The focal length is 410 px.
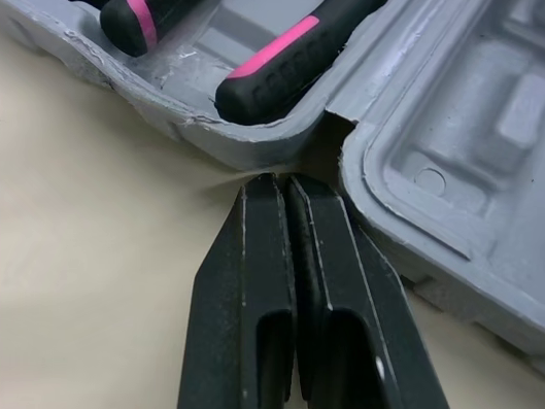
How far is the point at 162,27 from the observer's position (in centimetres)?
9.8

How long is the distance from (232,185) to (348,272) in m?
0.048

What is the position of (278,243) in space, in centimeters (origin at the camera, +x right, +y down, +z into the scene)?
(0.1, 0.7, 6.8)

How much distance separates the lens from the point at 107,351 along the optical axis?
8.9 centimetres

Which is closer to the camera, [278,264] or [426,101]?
[278,264]

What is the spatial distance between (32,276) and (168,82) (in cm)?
5.9

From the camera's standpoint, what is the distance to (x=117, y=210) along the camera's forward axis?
0.102 meters

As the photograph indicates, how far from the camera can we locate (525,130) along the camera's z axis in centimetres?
10.2

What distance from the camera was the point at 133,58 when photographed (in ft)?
0.335

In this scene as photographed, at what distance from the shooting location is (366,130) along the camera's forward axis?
0.081 metres

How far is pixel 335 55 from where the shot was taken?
9.7 centimetres

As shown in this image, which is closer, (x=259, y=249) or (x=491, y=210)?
(x=259, y=249)

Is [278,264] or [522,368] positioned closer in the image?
[278,264]

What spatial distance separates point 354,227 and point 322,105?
0.085 ft

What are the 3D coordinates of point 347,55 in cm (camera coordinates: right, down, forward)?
(1.7, -3.4, 9.2)

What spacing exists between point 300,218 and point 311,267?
1.6cm

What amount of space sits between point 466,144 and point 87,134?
0.332ft

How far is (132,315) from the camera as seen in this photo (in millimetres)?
92

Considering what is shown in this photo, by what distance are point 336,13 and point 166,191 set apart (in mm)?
61

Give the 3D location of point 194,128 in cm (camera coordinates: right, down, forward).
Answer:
(-1.6, -1.6, 8.3)

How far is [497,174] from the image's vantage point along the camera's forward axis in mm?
98
